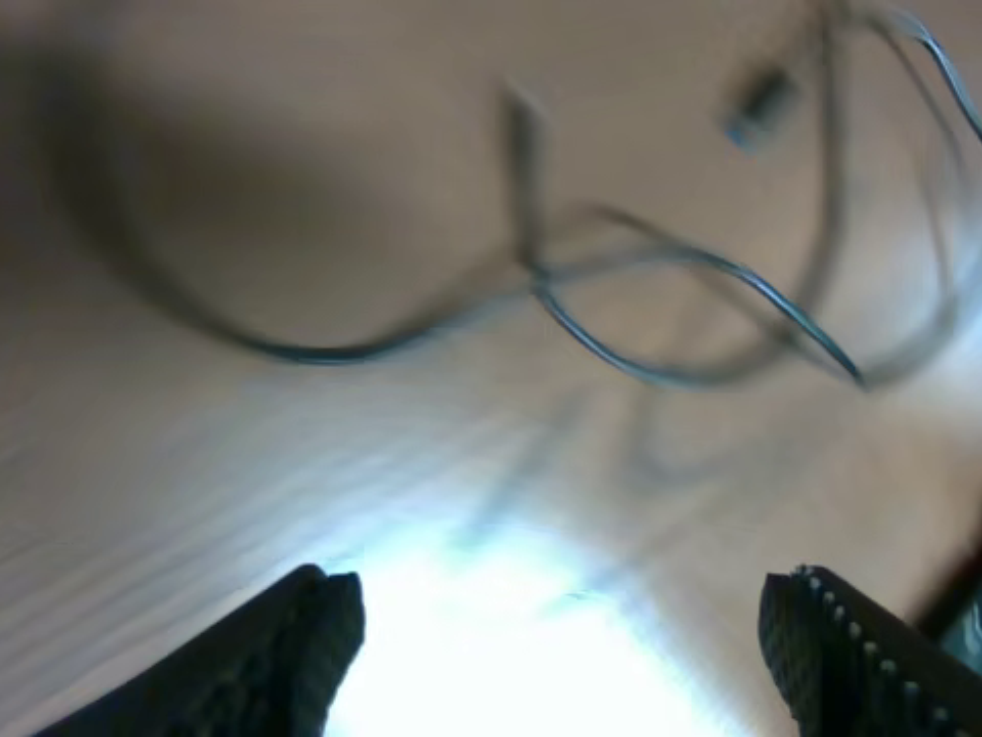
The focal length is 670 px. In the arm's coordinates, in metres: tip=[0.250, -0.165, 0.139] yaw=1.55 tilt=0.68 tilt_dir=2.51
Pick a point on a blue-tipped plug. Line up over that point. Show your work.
Blue-tipped plug: pixel (768, 99)
Spot straight below the gripper: (378, 498)
Error right in the image ≈ 0.172 m
Error up in the image ≈ 0.181 m
Image right, in the arm's axes = (cos(yaw), sin(yaw)) = (cos(1.55), sin(1.55)) = (0.021, 1.000)
Image up, in the arm's axes = (-sin(yaw), cos(yaw)) = (-1.000, 0.021)
Move = error right × image right + error up × image up = 0.172 × (0.021, 1.000) + 0.181 × (-1.000, 0.021) = (-0.177, 0.176) m
New position = tip + move = (0.250, -0.165) + (-0.177, 0.176) = (0.073, 0.011) m
Length of the move = √((-0.177)² + 0.176²) = 0.250 m
Already lined up (within 0.02 m)? 0.250 ≥ 0.02, so no
